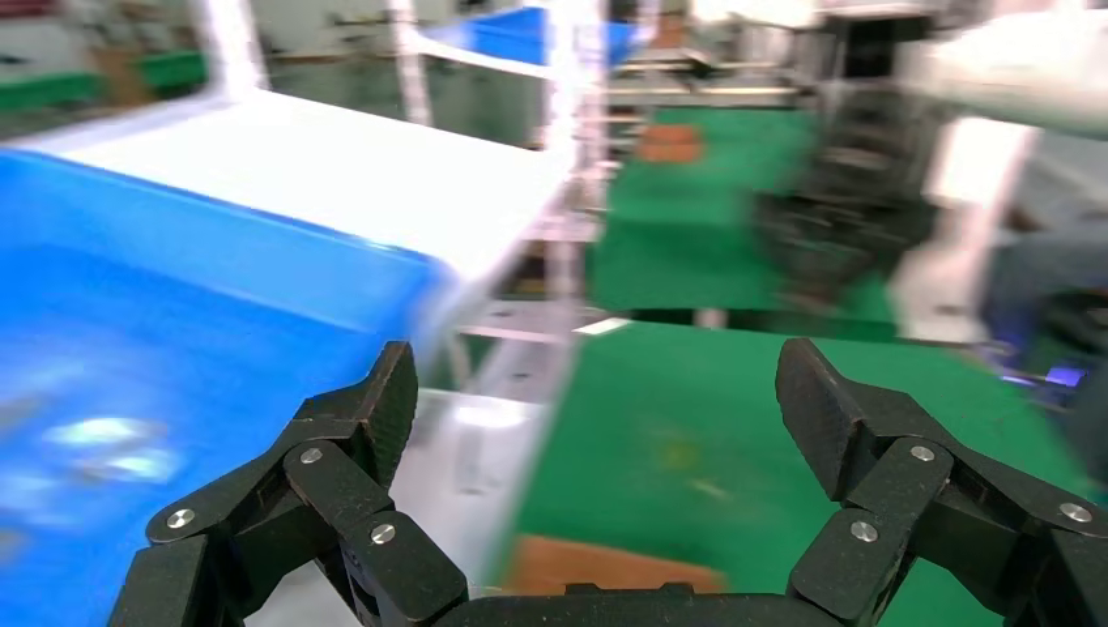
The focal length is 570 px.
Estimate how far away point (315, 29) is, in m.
5.80
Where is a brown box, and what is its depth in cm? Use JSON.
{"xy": [552, 562], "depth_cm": 53.0}
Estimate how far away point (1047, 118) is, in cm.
48.9
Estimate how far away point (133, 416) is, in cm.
31.8
